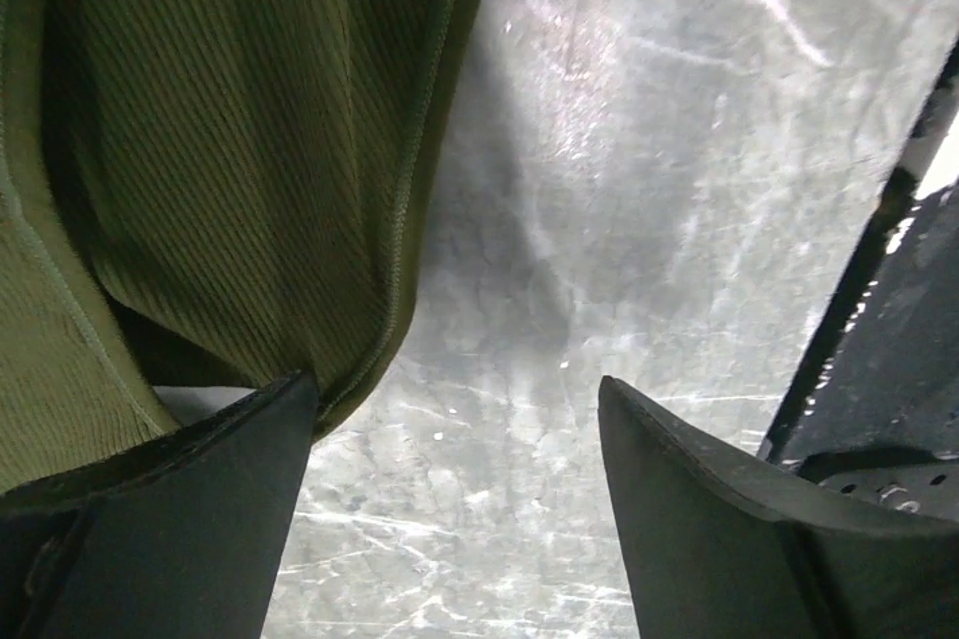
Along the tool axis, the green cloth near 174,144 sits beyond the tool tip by 0.019 m.
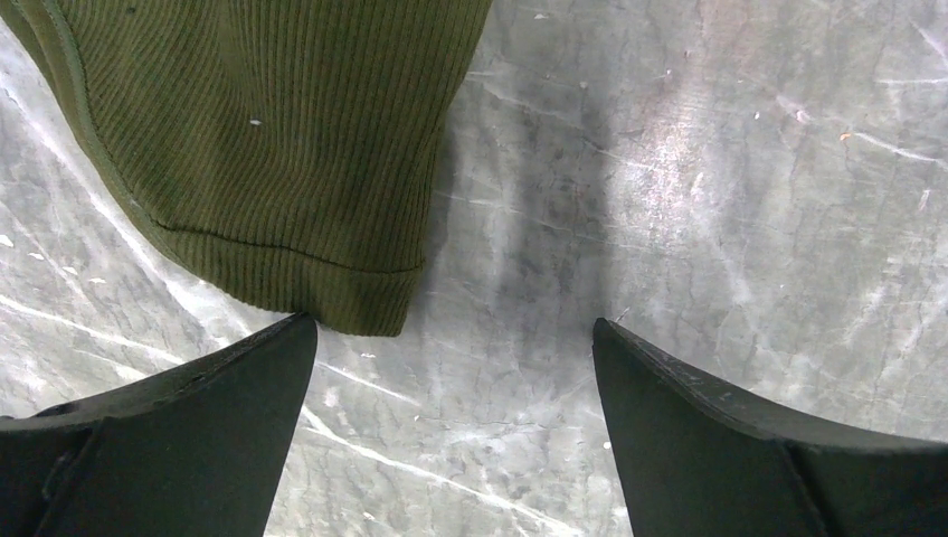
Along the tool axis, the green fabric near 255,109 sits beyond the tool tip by 0.028 m.
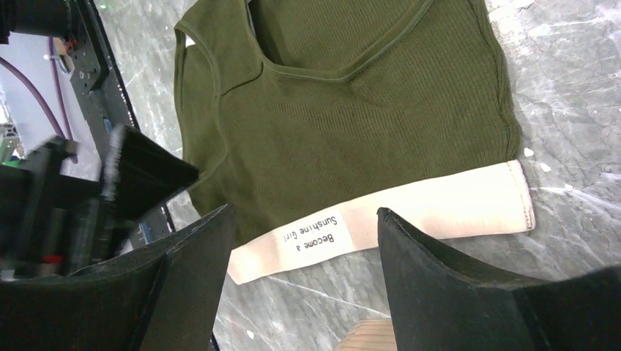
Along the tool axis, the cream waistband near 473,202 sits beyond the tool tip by 0.021 m.
